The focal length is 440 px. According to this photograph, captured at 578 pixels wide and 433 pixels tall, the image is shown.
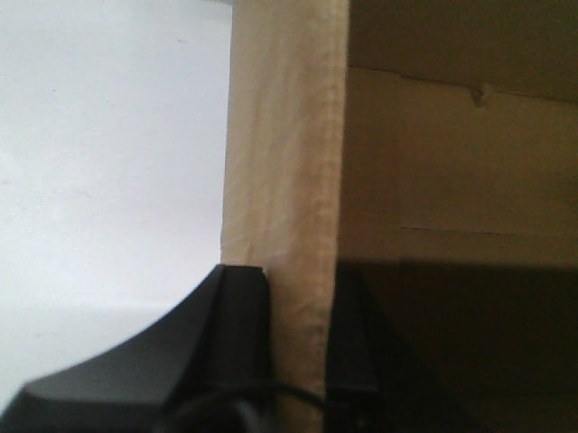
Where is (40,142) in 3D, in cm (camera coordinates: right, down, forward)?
(-21.7, -4.9, 40.8)

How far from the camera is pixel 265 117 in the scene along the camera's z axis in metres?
0.12

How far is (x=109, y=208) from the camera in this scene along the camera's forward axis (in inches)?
16.03

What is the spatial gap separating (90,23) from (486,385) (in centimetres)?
48.4

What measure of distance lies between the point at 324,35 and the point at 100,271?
1.184 feet

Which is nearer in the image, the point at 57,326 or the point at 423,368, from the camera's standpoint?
the point at 423,368

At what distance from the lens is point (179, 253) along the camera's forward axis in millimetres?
416

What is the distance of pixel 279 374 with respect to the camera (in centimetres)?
8.6

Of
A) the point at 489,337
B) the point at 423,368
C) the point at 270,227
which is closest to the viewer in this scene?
the point at 423,368

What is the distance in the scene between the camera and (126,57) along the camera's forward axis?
17.89 inches

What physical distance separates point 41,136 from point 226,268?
1.214ft

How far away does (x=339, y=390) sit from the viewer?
70 mm

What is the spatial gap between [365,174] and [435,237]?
0.07 m

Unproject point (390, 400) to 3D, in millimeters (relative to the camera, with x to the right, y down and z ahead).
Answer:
(16, 30, 65)

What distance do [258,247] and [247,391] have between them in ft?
0.18

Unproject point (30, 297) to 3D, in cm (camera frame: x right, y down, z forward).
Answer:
(-20.4, 8.4, 36.9)

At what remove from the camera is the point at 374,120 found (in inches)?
14.10

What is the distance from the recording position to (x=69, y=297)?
1.239ft

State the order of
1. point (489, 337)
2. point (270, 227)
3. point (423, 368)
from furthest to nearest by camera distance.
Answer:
1. point (489, 337)
2. point (270, 227)
3. point (423, 368)

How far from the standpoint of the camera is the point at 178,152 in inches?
17.41

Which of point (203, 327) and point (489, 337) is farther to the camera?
point (489, 337)

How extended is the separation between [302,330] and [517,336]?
13.20 inches
